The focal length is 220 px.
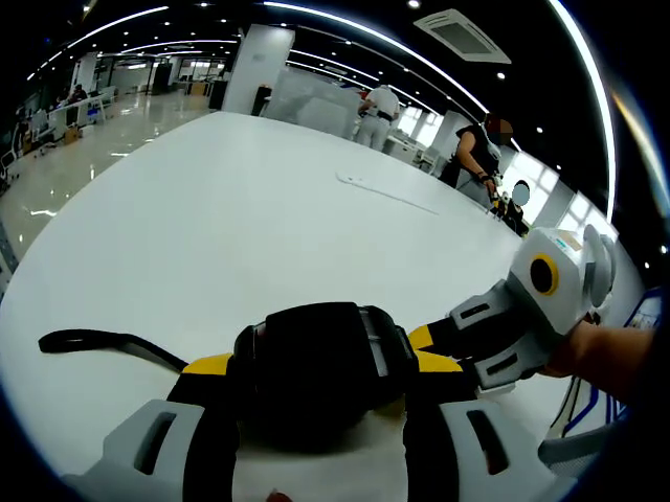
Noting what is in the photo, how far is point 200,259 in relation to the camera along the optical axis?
187mm

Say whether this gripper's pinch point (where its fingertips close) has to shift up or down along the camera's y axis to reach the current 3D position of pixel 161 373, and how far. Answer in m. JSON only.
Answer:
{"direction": "down", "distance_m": 0.021}

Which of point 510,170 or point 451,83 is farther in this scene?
point 510,170

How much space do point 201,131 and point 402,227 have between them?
61.2 centimetres

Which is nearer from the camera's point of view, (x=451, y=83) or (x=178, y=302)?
(x=178, y=302)

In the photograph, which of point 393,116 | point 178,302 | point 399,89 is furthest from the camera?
point 399,89

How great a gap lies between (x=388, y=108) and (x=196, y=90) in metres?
4.547

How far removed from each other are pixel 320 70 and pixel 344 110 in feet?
19.413

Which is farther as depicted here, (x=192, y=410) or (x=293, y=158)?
(x=293, y=158)

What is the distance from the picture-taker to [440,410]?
5.3 cm

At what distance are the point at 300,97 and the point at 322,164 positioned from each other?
0.690 m

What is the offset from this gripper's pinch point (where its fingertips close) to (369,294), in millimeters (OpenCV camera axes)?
(38, -15, 116)

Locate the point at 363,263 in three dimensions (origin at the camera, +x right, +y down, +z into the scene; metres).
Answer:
(0.041, 0.012, 0.270)

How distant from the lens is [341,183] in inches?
18.16

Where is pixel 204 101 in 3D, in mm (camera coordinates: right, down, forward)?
(-2875, -3467, 3557)

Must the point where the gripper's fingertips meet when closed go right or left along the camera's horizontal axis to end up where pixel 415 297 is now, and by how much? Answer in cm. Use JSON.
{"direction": "right", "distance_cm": 10.0}

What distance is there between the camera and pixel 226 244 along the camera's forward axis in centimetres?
21.5

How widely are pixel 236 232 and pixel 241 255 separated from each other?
38 mm

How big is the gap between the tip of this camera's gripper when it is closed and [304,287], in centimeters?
10.1

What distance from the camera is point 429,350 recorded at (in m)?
0.142

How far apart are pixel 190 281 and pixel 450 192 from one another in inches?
47.18

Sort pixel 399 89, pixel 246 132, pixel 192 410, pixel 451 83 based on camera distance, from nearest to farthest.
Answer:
1. pixel 192 410
2. pixel 246 132
3. pixel 451 83
4. pixel 399 89

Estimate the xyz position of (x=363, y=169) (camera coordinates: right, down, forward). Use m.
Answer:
(0.099, -0.248, 0.620)

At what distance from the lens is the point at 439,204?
0.675 metres

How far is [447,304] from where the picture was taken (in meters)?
0.265

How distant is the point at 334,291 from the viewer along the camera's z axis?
0.219 metres

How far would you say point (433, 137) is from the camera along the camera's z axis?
539.1cm
